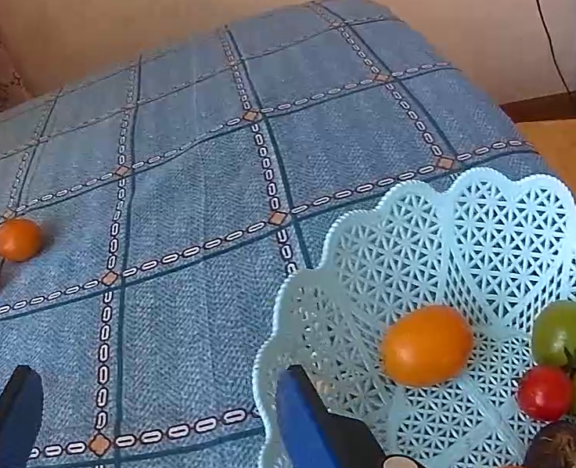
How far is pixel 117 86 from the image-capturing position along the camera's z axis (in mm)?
562

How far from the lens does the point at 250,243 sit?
31.8 cm

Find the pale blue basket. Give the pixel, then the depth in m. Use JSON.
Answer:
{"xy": [513, 228], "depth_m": 0.238}

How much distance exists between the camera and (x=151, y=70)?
569mm

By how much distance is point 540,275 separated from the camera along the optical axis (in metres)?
0.234

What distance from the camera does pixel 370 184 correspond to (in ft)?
1.079

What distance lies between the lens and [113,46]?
1.157m

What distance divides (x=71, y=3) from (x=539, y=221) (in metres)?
1.211

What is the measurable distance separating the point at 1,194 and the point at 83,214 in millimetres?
134

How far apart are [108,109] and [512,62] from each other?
130.7 centimetres

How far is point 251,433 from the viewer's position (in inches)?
8.94

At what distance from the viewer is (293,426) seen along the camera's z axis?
4.11 inches

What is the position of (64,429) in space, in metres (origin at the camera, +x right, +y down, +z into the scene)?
(-0.126, 0.116, 0.244)

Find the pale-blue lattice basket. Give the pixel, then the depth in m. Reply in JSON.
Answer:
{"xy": [474, 228], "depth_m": 0.242}

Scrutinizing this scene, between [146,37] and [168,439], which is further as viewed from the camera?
[146,37]

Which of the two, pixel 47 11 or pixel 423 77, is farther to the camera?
pixel 47 11

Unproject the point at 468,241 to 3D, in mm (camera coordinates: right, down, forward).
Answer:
(97, 3, 243)

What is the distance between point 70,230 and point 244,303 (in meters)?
0.186

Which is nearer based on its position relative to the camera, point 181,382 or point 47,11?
point 181,382
